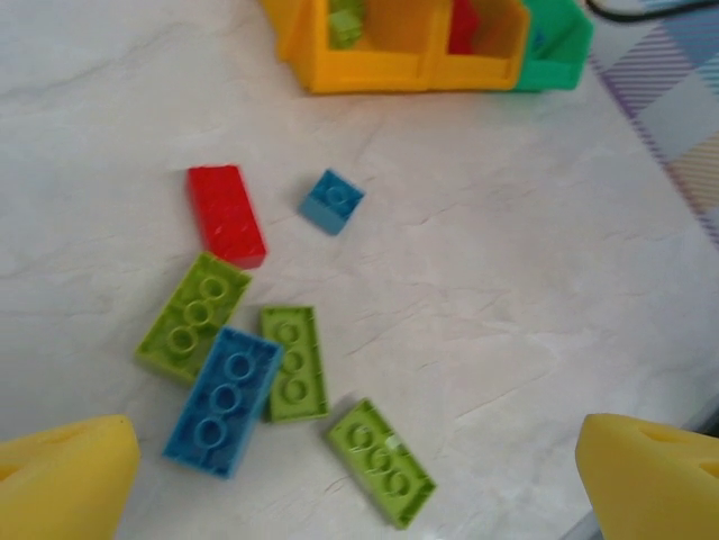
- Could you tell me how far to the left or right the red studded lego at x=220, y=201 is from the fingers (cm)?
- 7.8 cm left
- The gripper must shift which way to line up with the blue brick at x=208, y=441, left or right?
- left
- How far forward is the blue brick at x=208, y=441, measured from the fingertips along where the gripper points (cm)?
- approx. 7.7 cm
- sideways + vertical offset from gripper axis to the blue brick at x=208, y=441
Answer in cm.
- 6.6 cm left / 8.4 cm down
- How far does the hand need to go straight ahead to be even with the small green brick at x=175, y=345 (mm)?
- approx. 110 mm
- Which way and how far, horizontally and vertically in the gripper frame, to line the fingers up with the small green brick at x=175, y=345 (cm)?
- 8.7 cm left / 5.5 cm down
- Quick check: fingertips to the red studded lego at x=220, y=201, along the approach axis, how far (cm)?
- approx. 18.3 cm
